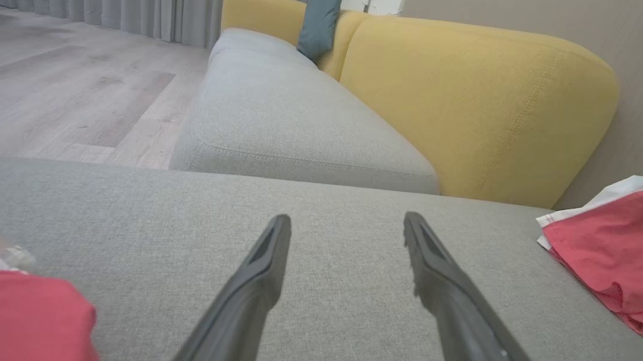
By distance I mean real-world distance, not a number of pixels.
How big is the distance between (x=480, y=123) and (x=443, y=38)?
1.102ft

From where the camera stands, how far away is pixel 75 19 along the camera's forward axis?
114.00 inches

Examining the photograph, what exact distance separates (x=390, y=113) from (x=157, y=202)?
854mm

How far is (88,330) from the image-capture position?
11.3cm

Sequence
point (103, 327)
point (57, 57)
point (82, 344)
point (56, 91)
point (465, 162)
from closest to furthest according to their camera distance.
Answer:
point (82, 344), point (103, 327), point (465, 162), point (56, 91), point (57, 57)

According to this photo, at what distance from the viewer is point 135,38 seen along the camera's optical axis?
2831 mm

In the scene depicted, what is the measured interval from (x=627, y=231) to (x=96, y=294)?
1.642 feet

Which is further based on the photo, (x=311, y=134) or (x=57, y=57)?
(x=57, y=57)

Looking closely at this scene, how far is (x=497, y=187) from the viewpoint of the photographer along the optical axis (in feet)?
2.034

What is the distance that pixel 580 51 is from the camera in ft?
1.766

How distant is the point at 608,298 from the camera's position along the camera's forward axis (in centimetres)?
26.9

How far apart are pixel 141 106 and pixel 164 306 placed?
4.990 feet

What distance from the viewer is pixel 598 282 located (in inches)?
11.01

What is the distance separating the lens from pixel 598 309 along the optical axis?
0.261m

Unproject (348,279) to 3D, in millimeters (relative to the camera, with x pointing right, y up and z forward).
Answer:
(22, -79, 228)

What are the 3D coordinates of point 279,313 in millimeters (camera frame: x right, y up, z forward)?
(-27, -88, 189)

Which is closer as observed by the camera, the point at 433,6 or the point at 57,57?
the point at 433,6

